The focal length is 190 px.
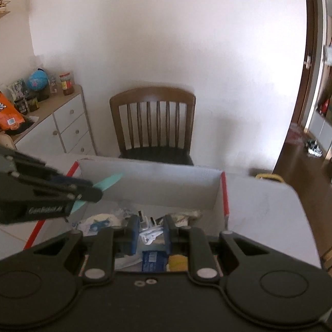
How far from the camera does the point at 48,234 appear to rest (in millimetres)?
248

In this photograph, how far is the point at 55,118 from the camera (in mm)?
840

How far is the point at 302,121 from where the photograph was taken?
2.37 meters

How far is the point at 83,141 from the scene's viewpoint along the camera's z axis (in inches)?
45.28

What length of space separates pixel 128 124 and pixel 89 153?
0.40 metres

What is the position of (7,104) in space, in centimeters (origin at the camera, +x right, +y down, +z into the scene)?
(-59.4, -24.7, 50.8)

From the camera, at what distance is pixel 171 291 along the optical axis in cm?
4.8

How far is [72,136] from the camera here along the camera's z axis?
1009mm

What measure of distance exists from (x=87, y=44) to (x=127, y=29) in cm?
25.1

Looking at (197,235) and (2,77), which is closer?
(197,235)

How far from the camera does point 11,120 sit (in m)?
0.58

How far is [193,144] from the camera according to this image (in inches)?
47.09

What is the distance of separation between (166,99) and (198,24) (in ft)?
1.48

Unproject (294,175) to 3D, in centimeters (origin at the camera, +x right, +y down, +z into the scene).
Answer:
(132.8, 7.8, 164.1)

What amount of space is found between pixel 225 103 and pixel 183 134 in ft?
1.00

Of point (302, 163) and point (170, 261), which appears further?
point (302, 163)

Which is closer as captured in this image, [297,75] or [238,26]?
[238,26]
